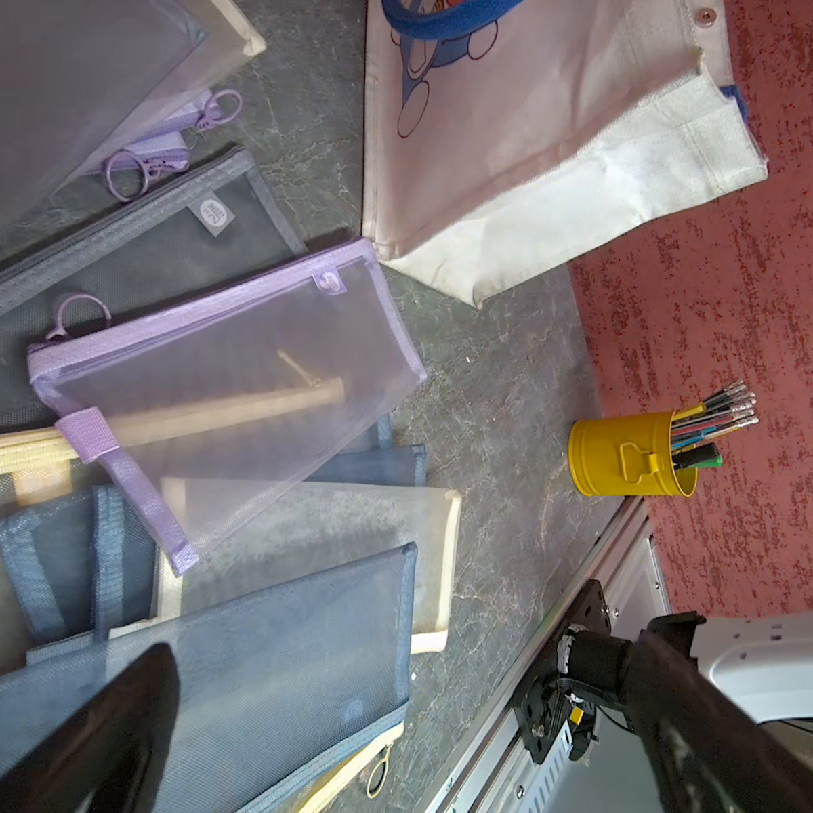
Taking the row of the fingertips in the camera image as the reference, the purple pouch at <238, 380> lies above it.
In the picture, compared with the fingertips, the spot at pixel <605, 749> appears lower.
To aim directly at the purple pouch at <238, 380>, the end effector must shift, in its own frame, down.
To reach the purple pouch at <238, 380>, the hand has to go left.
